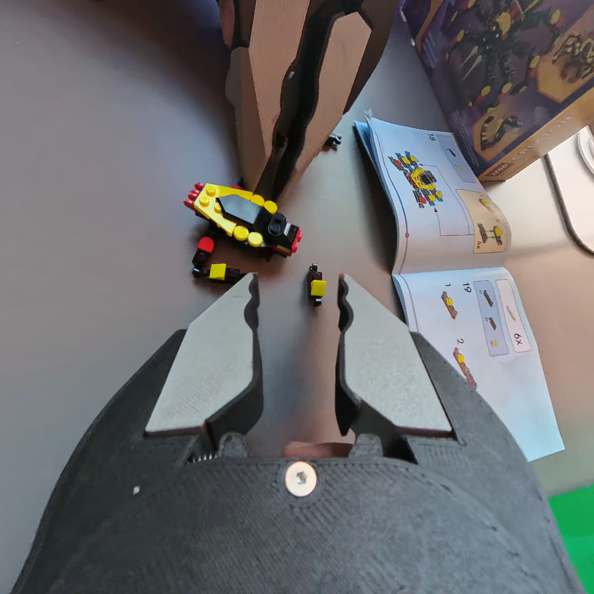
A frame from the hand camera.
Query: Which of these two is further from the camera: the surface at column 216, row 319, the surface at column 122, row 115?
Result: Farther: the surface at column 122, row 115
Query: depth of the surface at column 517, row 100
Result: Roughly 0.184 m from the viewpoint.
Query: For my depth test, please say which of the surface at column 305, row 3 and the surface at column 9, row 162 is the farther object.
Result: That's the surface at column 9, row 162.
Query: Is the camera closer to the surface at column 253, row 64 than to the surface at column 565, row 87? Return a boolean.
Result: True
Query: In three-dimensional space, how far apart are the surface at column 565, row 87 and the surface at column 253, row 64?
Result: I'd say 0.191 m.
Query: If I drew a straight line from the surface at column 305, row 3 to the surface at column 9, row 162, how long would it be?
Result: My estimate is 0.171 m.
